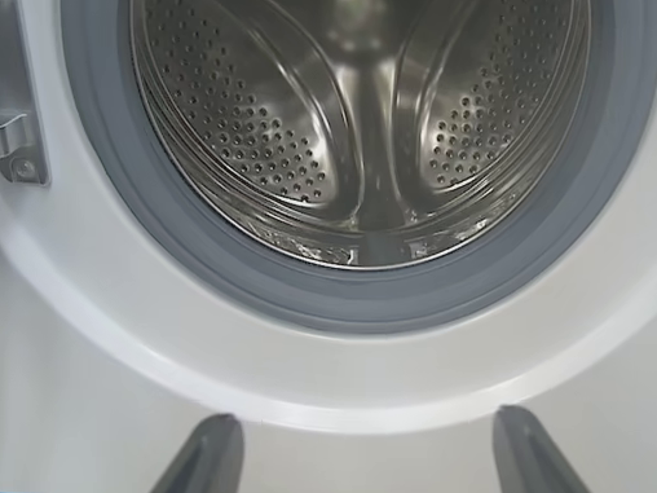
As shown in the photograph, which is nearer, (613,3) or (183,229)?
(613,3)

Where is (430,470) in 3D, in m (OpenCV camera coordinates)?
(0.079, 0.175, 0.486)

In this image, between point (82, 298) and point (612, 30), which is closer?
point (612, 30)

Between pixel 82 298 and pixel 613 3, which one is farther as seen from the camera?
pixel 82 298

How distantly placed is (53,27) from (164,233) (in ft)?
0.404

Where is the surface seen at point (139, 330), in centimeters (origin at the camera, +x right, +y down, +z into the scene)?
(-12.6, 5.7, 43.8)

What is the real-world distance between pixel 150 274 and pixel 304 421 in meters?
0.152

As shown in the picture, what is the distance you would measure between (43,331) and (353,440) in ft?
0.736

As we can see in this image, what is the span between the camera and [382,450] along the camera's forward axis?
475mm

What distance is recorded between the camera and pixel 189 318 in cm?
43.6

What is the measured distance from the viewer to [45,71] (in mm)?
351

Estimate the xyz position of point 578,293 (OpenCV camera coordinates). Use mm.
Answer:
(170, 31, 424)

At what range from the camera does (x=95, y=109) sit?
36.2 cm

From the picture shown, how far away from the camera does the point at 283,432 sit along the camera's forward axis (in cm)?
46.5

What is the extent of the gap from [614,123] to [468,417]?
22.6cm

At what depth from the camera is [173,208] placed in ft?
1.296

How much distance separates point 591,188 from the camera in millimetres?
390

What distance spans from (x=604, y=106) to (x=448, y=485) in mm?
308

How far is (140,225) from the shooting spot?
1.309 ft

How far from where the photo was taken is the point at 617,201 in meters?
0.396

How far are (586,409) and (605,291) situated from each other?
96mm
